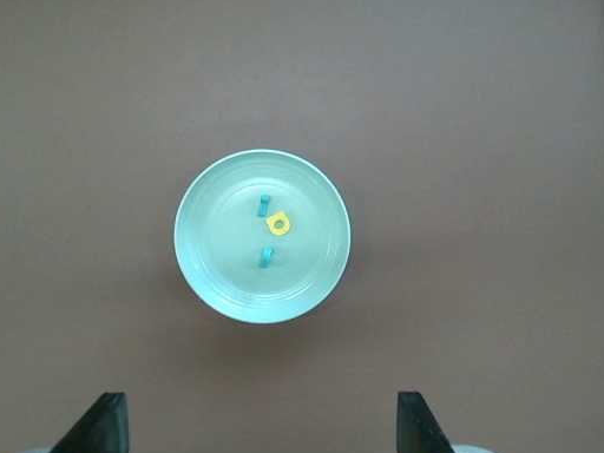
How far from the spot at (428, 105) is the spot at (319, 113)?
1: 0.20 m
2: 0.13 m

2

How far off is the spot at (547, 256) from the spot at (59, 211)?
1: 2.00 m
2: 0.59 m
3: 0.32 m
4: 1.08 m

2

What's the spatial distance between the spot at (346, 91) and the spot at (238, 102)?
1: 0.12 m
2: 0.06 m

1

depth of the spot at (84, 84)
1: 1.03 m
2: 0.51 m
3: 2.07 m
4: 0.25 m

2

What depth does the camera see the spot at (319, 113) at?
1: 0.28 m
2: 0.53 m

2

